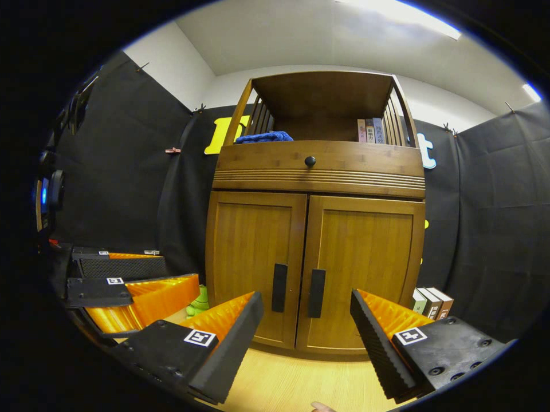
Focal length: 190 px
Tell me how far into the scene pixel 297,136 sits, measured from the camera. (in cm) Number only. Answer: 89.6
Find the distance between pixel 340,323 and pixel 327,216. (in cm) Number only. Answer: 31.8
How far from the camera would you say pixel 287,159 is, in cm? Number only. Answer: 46.0
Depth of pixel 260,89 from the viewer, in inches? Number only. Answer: 28.0
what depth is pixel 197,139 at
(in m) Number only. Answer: 1.100
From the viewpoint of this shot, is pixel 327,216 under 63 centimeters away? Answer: Yes
